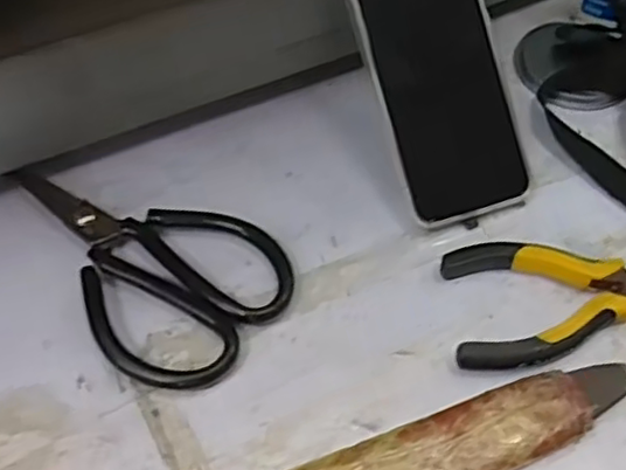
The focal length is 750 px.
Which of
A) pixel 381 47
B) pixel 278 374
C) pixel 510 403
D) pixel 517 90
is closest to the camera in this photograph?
pixel 510 403

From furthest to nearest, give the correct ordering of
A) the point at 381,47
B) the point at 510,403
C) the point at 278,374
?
the point at 381,47 > the point at 278,374 > the point at 510,403

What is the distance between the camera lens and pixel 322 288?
405mm

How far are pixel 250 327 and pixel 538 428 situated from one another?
6.02 inches

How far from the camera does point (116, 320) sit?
0.401 m

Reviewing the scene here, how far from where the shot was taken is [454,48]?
423 mm

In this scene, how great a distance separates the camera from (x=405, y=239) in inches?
16.53

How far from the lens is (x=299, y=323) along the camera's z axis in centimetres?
39.3

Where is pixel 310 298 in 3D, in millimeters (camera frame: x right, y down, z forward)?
(-1, 34, 402)

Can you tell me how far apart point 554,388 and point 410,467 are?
0.079 meters

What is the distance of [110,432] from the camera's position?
1.201 feet

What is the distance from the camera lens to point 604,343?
1.233 feet

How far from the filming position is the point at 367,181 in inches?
17.47

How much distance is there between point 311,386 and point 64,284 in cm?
13.9

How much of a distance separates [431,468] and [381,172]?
18.3 cm

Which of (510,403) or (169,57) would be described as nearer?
(510,403)

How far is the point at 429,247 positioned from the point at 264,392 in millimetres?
121

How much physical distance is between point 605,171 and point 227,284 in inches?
9.25

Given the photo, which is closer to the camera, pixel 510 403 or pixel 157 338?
pixel 510 403

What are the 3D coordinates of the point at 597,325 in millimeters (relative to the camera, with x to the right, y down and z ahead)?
(146, 46, 369)

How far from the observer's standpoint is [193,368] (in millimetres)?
380

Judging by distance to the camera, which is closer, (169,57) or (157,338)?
(157,338)

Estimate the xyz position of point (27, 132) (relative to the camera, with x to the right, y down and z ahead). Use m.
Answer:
(-0.150, -0.054, 0.429)
